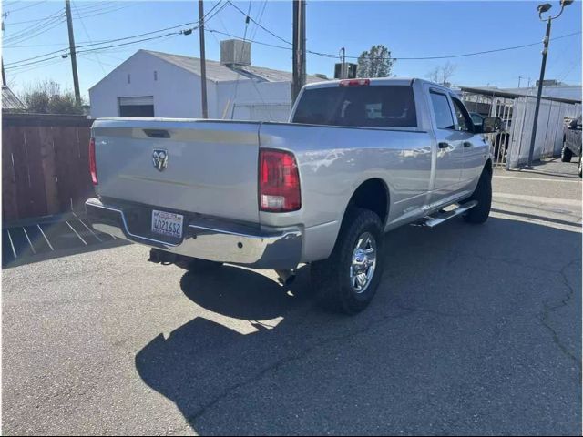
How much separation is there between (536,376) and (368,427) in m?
1.31

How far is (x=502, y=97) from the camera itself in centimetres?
2055

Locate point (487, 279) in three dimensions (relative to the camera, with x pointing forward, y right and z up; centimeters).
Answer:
(476, 210, -65)

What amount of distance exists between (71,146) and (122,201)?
4355 mm

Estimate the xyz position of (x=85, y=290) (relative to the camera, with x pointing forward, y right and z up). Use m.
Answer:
(4.32, -2.01, -0.70)

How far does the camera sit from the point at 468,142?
5938mm

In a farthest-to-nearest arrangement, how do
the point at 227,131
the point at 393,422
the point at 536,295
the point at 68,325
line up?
1. the point at 536,295
2. the point at 68,325
3. the point at 227,131
4. the point at 393,422

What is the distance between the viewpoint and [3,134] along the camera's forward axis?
21.8 ft

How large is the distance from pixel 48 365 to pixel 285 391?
5.40ft

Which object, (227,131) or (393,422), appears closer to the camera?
(393,422)

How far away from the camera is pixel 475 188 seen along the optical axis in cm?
679

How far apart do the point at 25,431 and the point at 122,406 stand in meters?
0.50

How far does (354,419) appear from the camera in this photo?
99.2 inches

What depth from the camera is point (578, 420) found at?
8.32ft

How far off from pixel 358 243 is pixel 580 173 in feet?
40.2

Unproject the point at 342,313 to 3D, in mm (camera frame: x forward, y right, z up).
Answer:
(3766, 429, -807)

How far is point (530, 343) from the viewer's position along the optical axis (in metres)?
3.40

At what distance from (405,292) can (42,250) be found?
443cm

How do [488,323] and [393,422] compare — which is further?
[488,323]

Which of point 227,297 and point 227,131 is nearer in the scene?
point 227,131

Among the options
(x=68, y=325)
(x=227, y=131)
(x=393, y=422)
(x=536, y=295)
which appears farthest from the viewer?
(x=536, y=295)

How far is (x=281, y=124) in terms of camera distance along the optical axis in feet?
9.80

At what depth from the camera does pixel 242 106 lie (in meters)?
24.0
